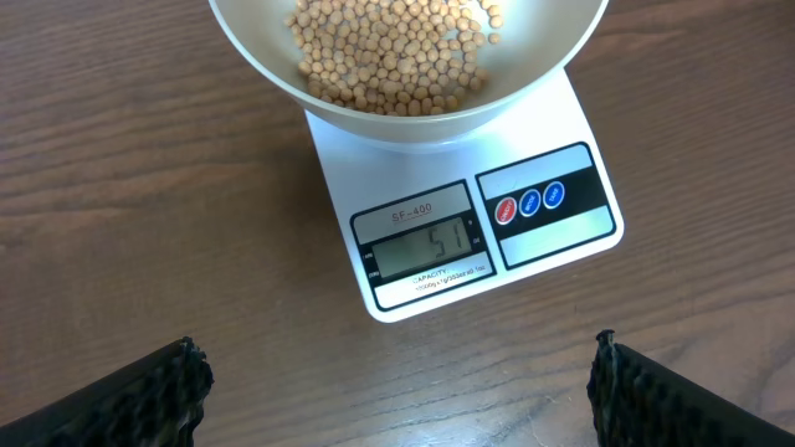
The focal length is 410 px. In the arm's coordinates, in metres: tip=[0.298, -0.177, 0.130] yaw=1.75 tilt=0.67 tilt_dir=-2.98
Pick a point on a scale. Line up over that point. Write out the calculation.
Scale: at (467, 216)
Where the gripper would land: (394, 334)
Offset right in the picture ≈ 0.039 m
Offset up in the picture ≈ 0.064 m
Picture right, in the arm's axes = (cos(yaw), sin(yaw)) = (cos(1.75), sin(1.75)) = (-0.178, 0.984)
Picture up, in the arm's axes = (-sin(yaw), cos(yaw)) = (-0.984, -0.178)
Move = offset right · picture right + offset up · picture up = 0.039 · (-0.178, 0.984) + 0.064 · (-0.984, -0.178) = (-0.070, 0.027) m
New position = tip + move = (0.298, -0.177) + (-0.070, 0.027) = (0.228, -0.150) m
Length of the move = √((-0.070)² + 0.027²) = 0.075 m
Lined up before the move (within 0.02 m)? 0.075 ≥ 0.02, so no
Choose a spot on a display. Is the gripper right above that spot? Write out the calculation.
Display: at (437, 242)
Where the gripper would land: (394, 334)
Offset right in the picture ≈ 0.023 m
Offset up in the picture ≈ 0.050 m
Picture right, in the arm's axes = (cos(yaw), sin(yaw)) = (cos(1.75), sin(1.75)) = (-0.178, 0.984)
Picture up, in the arm's axes = (-sin(yaw), cos(yaw)) = (-0.984, -0.178)
Move = offset right · picture right + offset up · picture up = 0.023 · (-0.178, 0.984) + 0.050 · (-0.984, -0.178) = (-0.053, 0.014) m
New position = tip + move = (0.298, -0.177) + (-0.053, 0.014) = (0.245, -0.163) m
Length of the move = √((-0.053)² + 0.014²) = 0.055 m
Lined up (within 0.02 m)? 0.055 ≥ 0.02, so no
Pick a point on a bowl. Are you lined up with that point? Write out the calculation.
Bowl: at (548, 30)
Where the gripper would land: (394, 334)
Offset right in the picture ≈ 0.074 m
Offset up in the picture ≈ 0.148 m
Picture right, in the arm's axes = (cos(yaw), sin(yaw)) = (cos(1.75), sin(1.75)) = (-0.178, 0.984)
Picture up, in the arm's axes = (-sin(yaw), cos(yaw)) = (-0.984, -0.178)
Move = offset right · picture right + offset up · picture up = 0.074 · (-0.178, 0.984) + 0.148 · (-0.984, -0.178) = (-0.159, 0.046) m
New position = tip + move = (0.298, -0.177) + (-0.159, 0.046) = (0.139, -0.131) m
Length of the move = √((-0.159)² + 0.046²) = 0.166 m
Lined up (within 0.02 m)? 0.166 ≥ 0.02, so no
